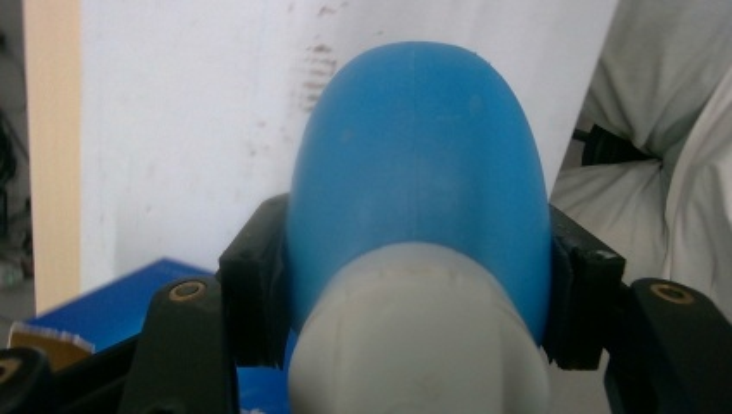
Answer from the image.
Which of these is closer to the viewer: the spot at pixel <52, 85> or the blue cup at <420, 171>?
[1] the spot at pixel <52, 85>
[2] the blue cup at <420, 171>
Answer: 2
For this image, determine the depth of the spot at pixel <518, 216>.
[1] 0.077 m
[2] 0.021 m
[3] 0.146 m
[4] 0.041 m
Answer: 1
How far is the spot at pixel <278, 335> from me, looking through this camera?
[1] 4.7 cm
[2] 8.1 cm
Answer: 2
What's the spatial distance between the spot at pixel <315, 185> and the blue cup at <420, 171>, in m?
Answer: 0.023 m.
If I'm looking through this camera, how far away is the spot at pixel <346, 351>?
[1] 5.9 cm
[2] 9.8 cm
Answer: 1
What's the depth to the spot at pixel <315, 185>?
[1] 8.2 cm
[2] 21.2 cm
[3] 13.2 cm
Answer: 1
